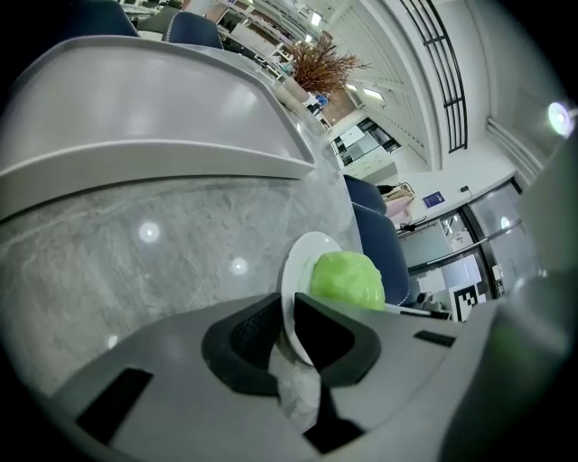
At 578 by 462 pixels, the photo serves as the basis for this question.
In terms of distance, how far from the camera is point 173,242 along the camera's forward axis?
6.9 cm

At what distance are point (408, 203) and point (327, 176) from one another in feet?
10.367

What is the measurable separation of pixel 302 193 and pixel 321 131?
583 mm

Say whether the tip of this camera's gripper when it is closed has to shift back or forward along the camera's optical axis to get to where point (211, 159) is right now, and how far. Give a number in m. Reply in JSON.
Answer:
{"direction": "back", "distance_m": 0.025}

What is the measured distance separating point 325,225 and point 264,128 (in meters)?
0.174

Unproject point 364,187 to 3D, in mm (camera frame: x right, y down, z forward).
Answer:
(453, -231, 731)

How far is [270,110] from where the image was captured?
209 mm

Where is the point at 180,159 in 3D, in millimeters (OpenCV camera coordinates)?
(-68, -42, 68)

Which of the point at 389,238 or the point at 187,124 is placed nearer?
the point at 187,124

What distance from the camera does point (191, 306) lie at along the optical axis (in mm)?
63

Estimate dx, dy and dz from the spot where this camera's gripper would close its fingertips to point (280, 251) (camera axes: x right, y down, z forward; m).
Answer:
(-0.015, -0.029, 0.018)

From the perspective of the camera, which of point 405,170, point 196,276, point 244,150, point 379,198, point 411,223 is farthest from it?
point 405,170

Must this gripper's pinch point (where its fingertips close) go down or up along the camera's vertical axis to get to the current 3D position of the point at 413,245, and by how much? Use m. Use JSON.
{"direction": "down", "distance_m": 0.372}

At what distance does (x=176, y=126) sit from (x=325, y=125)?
6.815 m

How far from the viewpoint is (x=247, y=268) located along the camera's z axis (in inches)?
3.88

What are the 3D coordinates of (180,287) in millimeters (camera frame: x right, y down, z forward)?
(-62, 35, 63)

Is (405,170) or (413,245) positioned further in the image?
(405,170)

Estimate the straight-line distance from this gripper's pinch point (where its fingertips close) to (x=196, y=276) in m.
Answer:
0.078

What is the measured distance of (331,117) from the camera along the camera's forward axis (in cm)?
474.7

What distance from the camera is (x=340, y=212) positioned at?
0.296 meters

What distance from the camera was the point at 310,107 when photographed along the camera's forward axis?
3848 millimetres

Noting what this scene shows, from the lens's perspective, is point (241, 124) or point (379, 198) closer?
point (241, 124)

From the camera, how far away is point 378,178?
317.8cm

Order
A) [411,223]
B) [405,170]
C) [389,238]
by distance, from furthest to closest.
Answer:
[405,170]
[411,223]
[389,238]

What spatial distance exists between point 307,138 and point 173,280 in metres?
0.417

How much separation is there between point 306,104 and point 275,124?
17.463 feet

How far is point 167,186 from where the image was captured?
0.074 m
